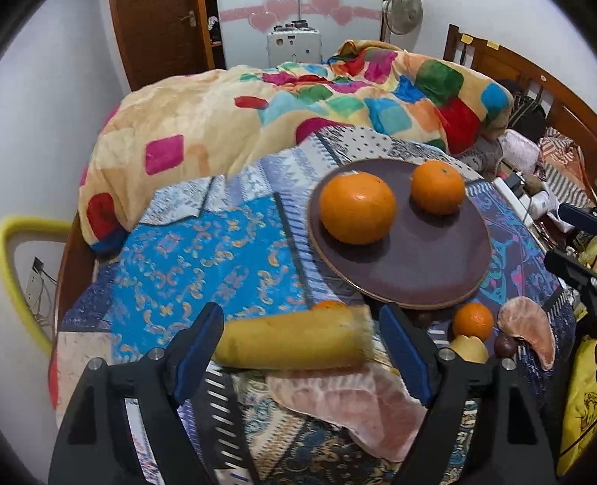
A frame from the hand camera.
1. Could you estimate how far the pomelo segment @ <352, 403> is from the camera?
11.1 cm
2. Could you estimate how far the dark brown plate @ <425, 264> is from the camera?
19.5 cm
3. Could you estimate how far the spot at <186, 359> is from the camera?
6.9 cm
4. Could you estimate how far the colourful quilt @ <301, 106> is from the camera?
42.5 cm
